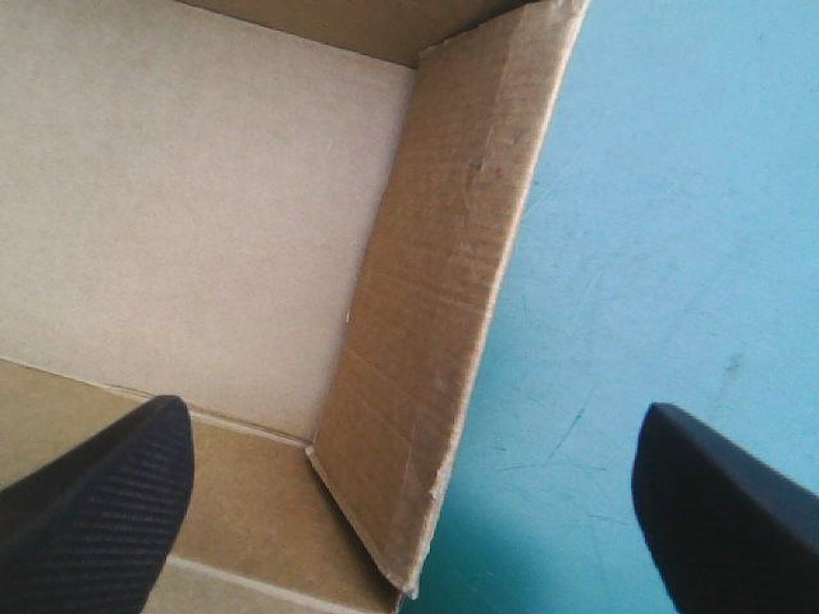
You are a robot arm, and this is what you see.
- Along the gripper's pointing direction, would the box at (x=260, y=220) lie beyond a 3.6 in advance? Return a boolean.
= True
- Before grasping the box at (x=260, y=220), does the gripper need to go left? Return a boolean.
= True
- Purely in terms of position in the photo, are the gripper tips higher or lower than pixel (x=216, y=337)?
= Lower
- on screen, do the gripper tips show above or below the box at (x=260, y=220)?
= Below
